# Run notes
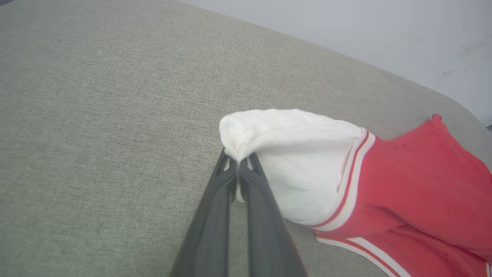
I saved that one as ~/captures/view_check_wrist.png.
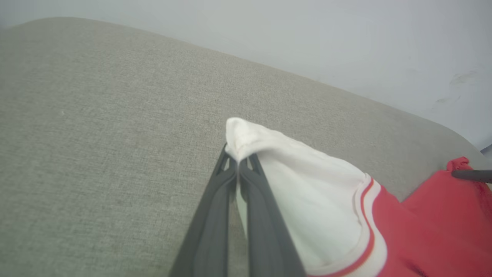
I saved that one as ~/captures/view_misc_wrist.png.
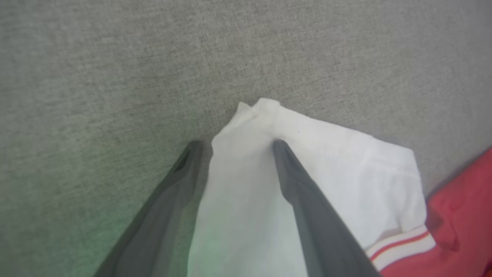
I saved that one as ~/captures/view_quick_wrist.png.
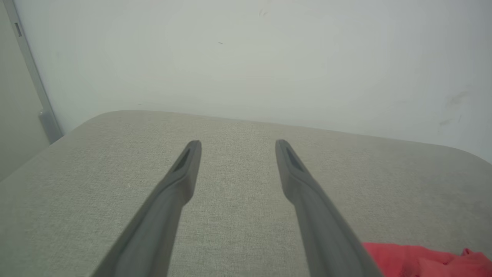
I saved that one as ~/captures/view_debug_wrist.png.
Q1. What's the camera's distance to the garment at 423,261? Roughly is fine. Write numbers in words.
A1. Twenty-one centimetres.

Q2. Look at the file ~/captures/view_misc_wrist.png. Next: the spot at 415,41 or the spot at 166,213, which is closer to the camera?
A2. The spot at 166,213.

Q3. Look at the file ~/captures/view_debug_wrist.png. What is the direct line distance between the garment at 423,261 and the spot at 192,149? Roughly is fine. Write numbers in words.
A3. Thirty centimetres.

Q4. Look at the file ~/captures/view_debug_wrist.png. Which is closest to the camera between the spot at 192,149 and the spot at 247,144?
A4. The spot at 192,149.

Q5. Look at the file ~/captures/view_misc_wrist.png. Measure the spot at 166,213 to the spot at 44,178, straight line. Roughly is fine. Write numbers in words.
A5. Nine centimetres.

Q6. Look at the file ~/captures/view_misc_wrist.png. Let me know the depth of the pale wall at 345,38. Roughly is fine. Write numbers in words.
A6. Fifty-two centimetres.

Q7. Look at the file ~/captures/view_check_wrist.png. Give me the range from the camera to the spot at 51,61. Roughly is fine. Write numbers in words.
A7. Nineteen centimetres.

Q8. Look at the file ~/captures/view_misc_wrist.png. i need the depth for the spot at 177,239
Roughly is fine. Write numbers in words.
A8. Thirteen centimetres.

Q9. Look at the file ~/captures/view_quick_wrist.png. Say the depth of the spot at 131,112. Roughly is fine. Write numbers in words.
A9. Seven centimetres.

